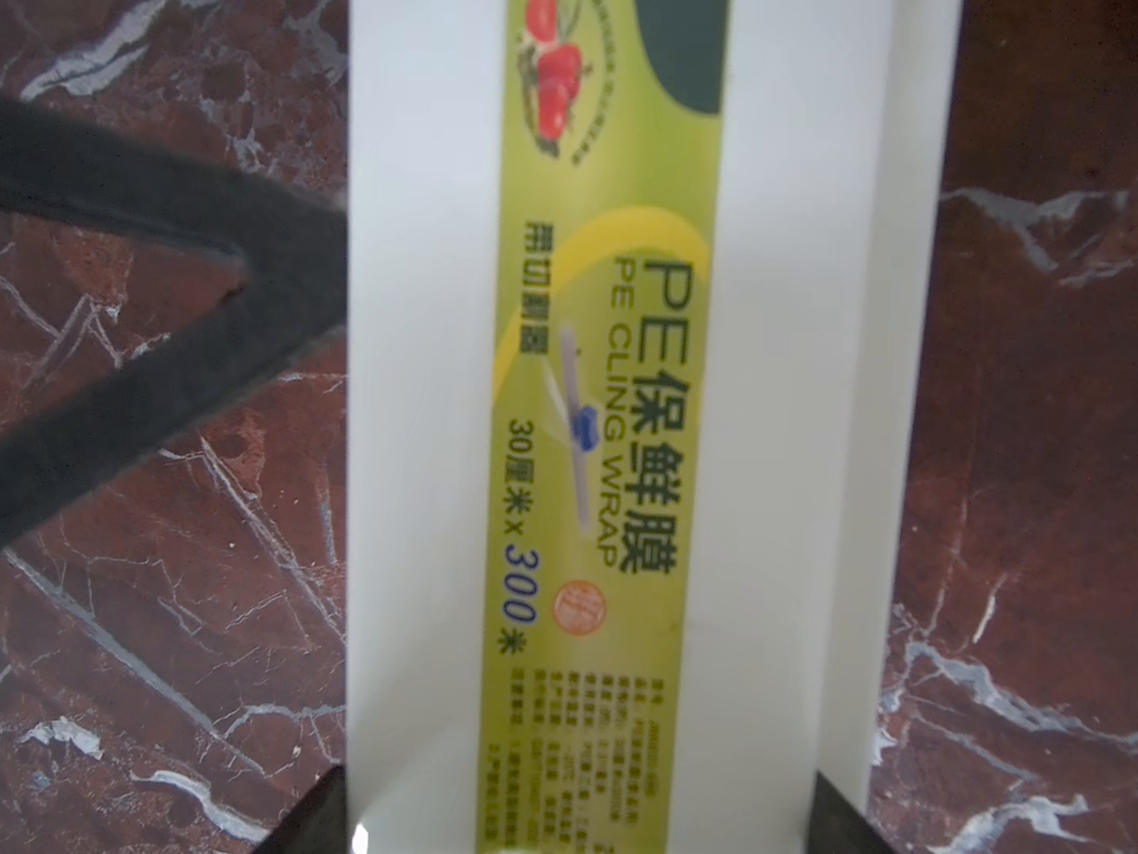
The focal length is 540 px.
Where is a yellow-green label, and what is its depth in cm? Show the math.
Location: (613, 67)
Opposite edges: (491, 474), (695, 482)
Size in pixels = sqrt((695 - 491)**2 + (482 - 474)**2) = 204 px
Real size ~ 2.9 cm
Distance = focal length * real size / size in pixels = 540 * 2.9 / 204 = 7.7 cm
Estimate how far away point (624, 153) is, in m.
0.07
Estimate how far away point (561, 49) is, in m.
0.07
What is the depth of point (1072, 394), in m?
0.14
